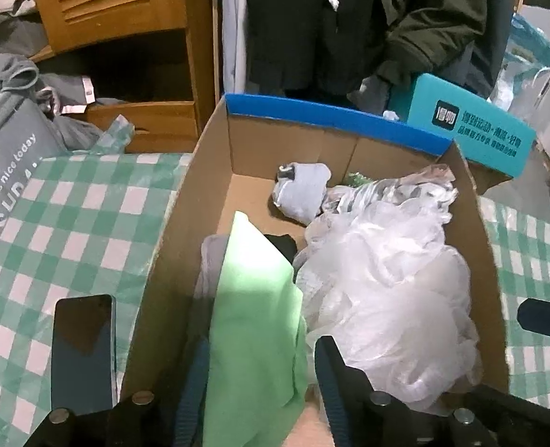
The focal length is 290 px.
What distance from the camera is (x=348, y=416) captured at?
6.6 centimetres

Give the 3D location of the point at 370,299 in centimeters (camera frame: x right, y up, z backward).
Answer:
(5.1, -3.9, -14.5)

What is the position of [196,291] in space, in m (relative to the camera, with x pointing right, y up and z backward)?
(-0.065, -0.055, -0.230)

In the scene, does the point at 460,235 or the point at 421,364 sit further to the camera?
the point at 460,235

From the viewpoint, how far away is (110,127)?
51.1cm

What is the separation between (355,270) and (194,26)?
2.085 feet

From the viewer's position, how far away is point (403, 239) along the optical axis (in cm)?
16.5

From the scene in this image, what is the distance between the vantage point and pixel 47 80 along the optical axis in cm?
58.1

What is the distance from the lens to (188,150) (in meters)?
0.806

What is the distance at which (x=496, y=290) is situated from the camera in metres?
0.158

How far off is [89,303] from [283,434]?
0.760 feet

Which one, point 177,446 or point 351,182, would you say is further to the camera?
point 351,182

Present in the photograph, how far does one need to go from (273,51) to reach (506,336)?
1.703 ft

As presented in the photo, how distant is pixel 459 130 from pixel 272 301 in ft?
1.713

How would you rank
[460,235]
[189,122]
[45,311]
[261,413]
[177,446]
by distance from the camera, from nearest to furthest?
[177,446]
[261,413]
[460,235]
[45,311]
[189,122]

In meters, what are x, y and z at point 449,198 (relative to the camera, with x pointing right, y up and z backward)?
(0.144, 0.025, -0.210)

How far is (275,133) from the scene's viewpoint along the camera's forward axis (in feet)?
0.917

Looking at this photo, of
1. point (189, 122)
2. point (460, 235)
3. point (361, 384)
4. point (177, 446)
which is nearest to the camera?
point (177, 446)

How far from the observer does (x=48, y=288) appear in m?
0.252

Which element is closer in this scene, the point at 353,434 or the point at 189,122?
the point at 353,434

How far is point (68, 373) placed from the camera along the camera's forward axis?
0.204m

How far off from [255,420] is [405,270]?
0.129 m

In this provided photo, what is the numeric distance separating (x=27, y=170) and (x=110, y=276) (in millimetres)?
269
